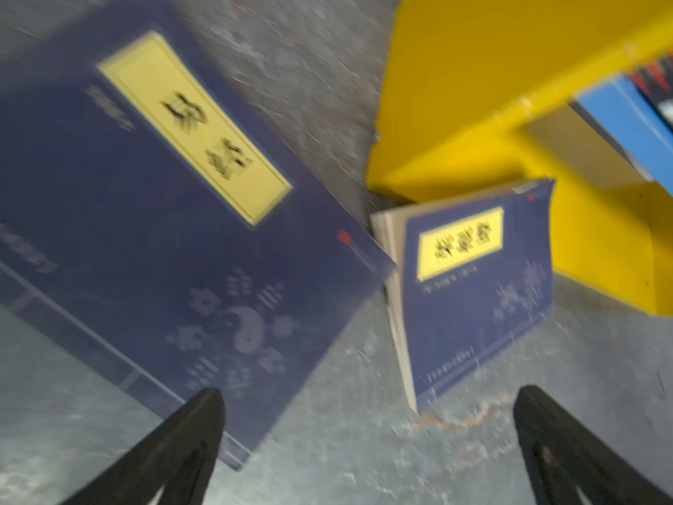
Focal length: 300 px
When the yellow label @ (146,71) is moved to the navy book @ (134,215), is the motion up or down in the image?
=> down
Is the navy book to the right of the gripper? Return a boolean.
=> false
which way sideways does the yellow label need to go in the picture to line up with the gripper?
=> right
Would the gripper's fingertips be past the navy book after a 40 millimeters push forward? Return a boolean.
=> false
